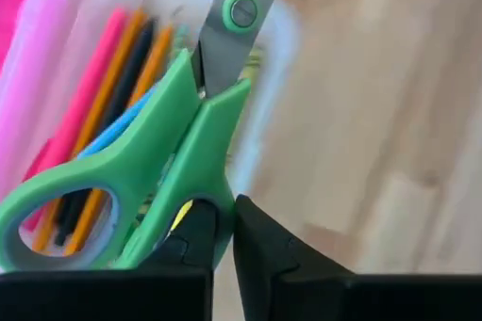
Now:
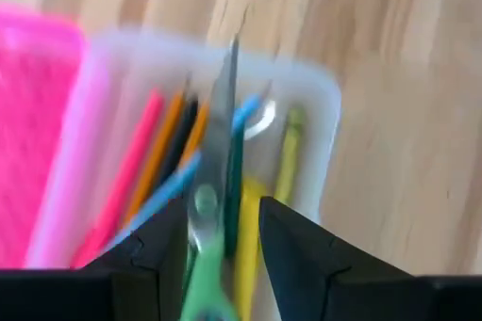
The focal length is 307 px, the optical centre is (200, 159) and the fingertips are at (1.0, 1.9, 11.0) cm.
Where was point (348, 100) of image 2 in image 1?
[302, 41]
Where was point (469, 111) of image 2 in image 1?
[394, 70]
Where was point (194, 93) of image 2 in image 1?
[150, 20]
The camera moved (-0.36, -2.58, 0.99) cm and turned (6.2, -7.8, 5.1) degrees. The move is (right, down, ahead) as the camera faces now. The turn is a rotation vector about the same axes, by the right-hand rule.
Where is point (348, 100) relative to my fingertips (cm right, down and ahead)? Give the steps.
In image 1: (302, 41)
Lens distortion: small
With the camera's turn undone = (302, 41) rotated by (-6.2, 7.8, -5.1) degrees = (336, 62)
Parallax in y = 62 − 100 = -38 px
Pixels from centre = 62 − 159 = -97 px
Depth = (focal length × move down − pixels from centre × move ahead) ÷ parallax = (307 × (-2.58) − (-97) × 0.99) ÷ (-38) = (-792.06 − (-96.03)) ÷ (-38) = -696.03 ÷ (-38) = 18.3 cm
Right of the camera = (x − centre x) × depth ÷ focal length = (348 − 200) × 18.3 ÷ 307 = 8.8 cm
Down from the camera = (y − centre y) × depth ÷ focal length = (100 − 159) × 18.3 ÷ 307 = -3.5 cm
Offset = (right, down, depth) − fingertips = (8.8, -3.5, 18.3) − (1.0, 1.9, 11.0) = (7.8, -5.4, 7.3) cm
Is that point where the fingertips would close? no
